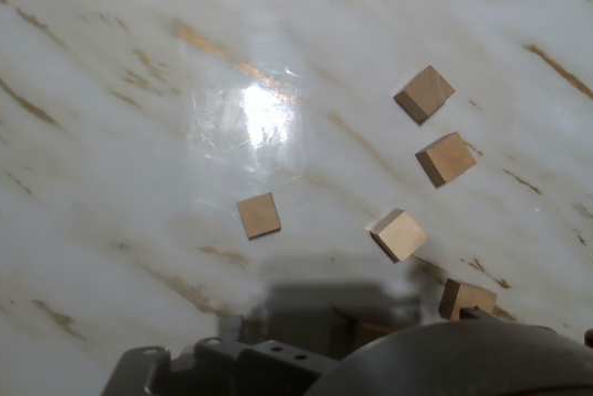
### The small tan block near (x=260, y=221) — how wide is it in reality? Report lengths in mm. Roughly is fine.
28

